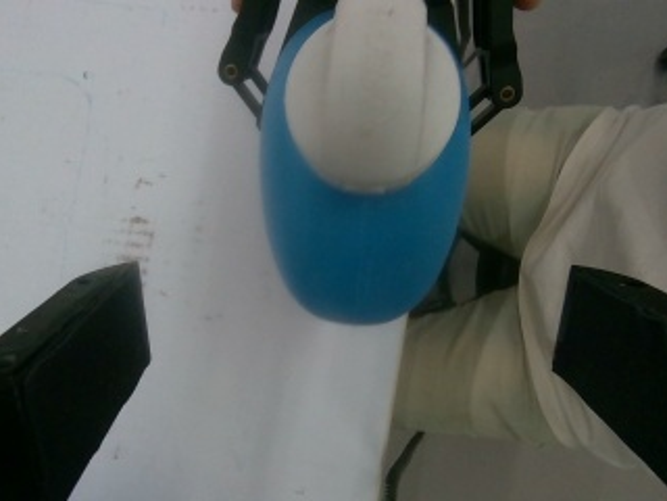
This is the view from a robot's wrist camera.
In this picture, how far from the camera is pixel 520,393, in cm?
47.5 centimetres

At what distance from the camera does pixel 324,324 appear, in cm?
37.6 centimetres

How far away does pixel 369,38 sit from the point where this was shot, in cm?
8.1 centimetres

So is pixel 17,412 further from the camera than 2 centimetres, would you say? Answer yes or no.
Yes

